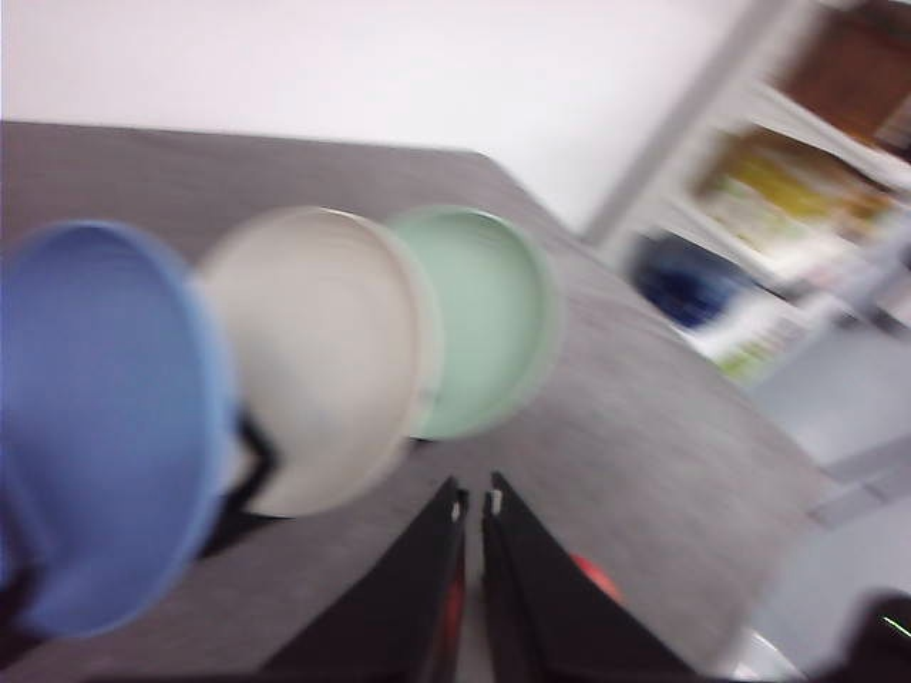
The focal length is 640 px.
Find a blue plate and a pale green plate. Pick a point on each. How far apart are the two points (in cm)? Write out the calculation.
Blue plate: at (118, 416), depth ≈ 35.3 cm
Pale green plate: at (488, 276), depth ≈ 58.7 cm
Offset across the image ≈ 22.9 cm
Depth offset = 58.7 − 35.3 = 23.4 cm
Straight-line distance = √(offset across the image² + depth offset²) = √(22.9² + 23.4²) = 32.7 cm
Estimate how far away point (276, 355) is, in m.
0.468
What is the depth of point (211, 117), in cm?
82.1
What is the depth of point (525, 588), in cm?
8.4
